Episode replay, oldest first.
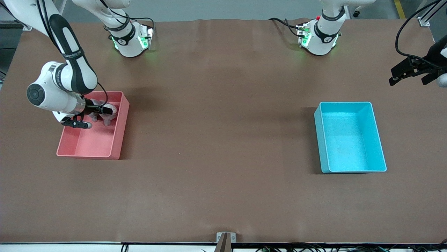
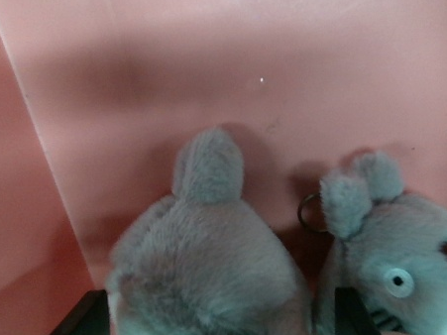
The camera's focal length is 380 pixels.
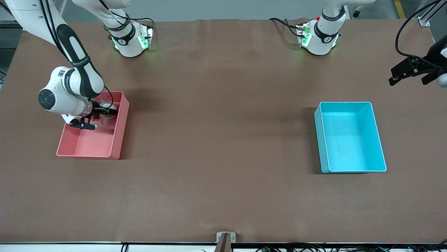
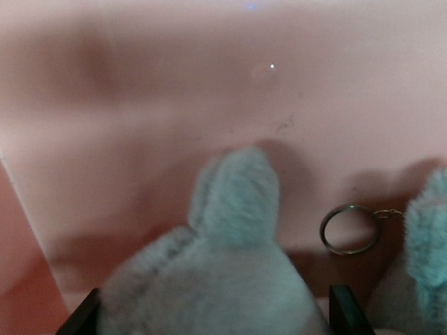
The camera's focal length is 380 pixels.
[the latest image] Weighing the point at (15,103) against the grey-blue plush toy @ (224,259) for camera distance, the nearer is the grey-blue plush toy @ (224,259).
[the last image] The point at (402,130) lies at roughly 132 millimetres from the camera.
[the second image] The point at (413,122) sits 167 millimetres from the camera.
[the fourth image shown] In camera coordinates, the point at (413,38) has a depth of 119 millimetres.
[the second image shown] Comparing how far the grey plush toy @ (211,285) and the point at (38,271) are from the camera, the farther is the point at (38,271).
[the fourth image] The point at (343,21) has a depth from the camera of 119 millimetres.
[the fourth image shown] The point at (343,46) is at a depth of 122 millimetres.
